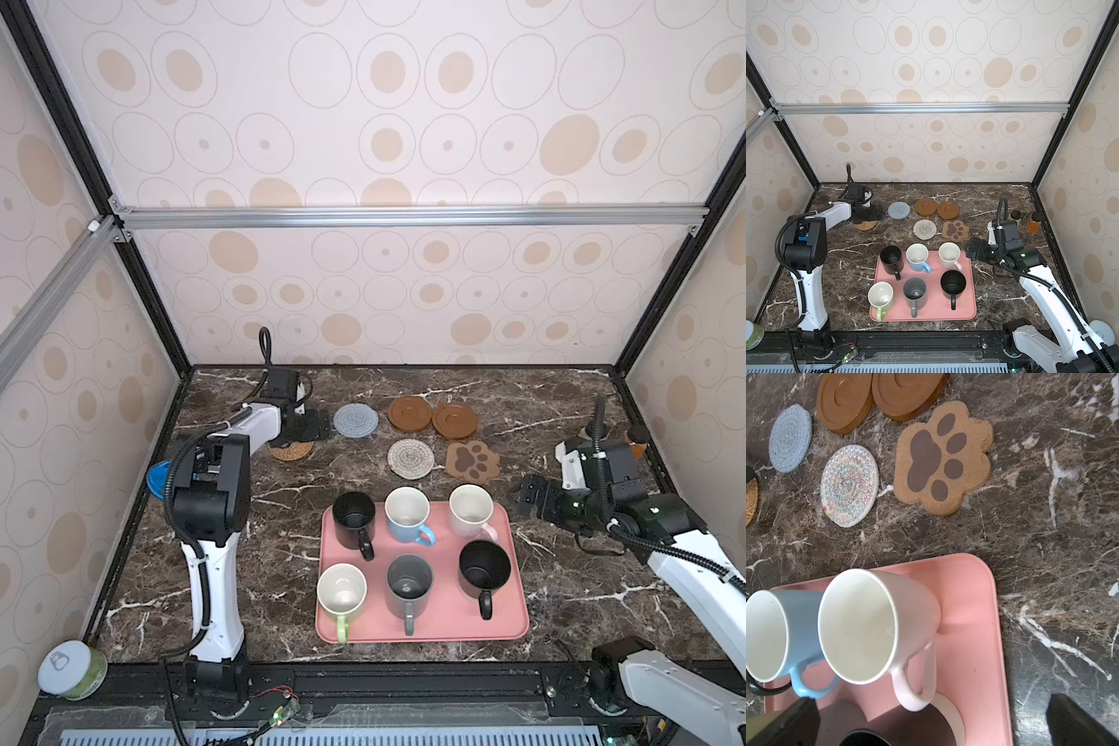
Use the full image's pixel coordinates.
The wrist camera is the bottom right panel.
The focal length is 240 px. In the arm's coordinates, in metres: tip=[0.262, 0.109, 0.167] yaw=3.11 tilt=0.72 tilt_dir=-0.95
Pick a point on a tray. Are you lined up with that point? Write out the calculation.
Tray: at (976, 656)
Going straight down, the gripper lands at: (1006, 640)
Error right in the image ≈ -0.030 m
Error up in the image ≈ -0.016 m
Image right, in the arm's axes = (cos(yaw), sin(yaw)) = (cos(3.11), sin(3.11)) = (-1.000, 0.032)
Image up, in the arm's axes = (-sin(yaw), cos(yaw)) = (-0.032, -1.000)
Move = error right * image right + error up * image up = -0.030 * (-1.000, 0.032) + (-0.016) * (-0.032, -1.000) = (0.031, 0.015) m
New position = tip + move = (0.262, 0.109) + (0.031, 0.015) = (0.293, 0.124) m
Length of the move = sqrt(0.031^2 + 0.015^2) = 0.034 m
Lined up (within 0.02 m)? 0.034 >= 0.02, so no
